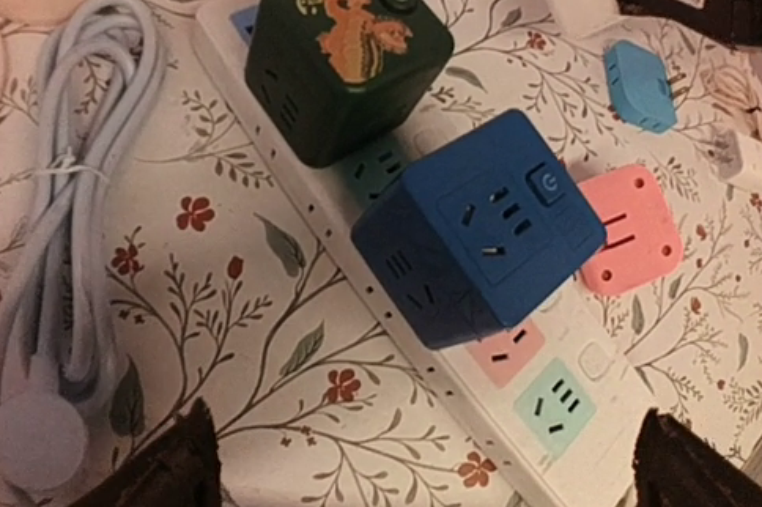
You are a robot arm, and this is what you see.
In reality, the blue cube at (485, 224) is seventy-eight millimetres wide.
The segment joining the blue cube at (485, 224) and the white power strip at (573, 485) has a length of one hundred thirty-two millimetres.
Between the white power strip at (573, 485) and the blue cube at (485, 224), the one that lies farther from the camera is the white power strip.
